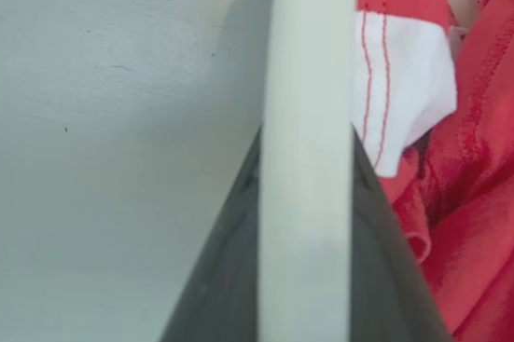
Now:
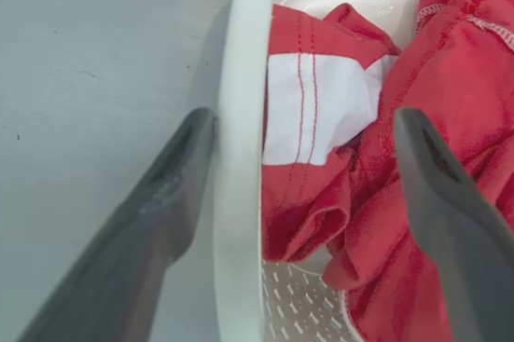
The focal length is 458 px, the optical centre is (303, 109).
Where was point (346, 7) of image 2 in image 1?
out of view
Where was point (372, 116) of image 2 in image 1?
[451, 105]
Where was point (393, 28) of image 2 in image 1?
out of view
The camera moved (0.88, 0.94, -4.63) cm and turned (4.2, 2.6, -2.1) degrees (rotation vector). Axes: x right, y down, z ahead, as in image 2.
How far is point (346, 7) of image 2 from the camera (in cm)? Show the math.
Match in image 1: out of view, so can't triangulate
Depth by eye ≈ 23.3 cm
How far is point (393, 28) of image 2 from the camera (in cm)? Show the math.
Match in image 1: out of view, so can't triangulate
Depth by eye ≈ 25.0 cm
